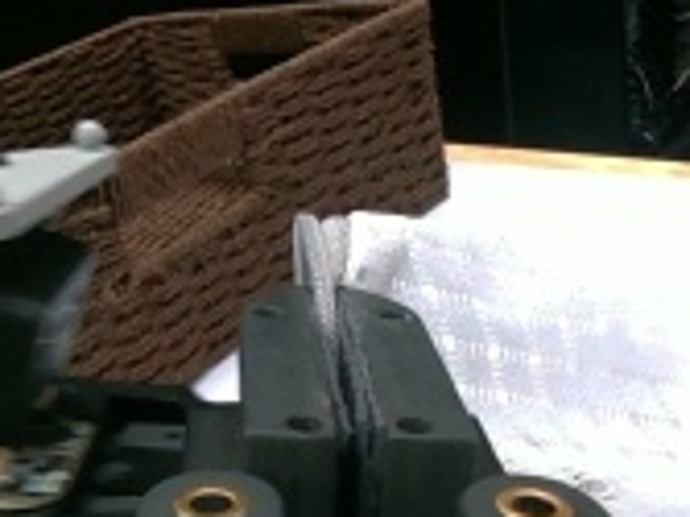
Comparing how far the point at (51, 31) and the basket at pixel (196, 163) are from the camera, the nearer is the basket at pixel (196, 163).
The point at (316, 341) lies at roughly 10.7 centimeters from the camera.
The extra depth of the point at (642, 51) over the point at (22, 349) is 169.9 centimeters.
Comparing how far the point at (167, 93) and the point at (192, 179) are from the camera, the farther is the point at (167, 93).
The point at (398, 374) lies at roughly 9.2 centimeters from the camera.
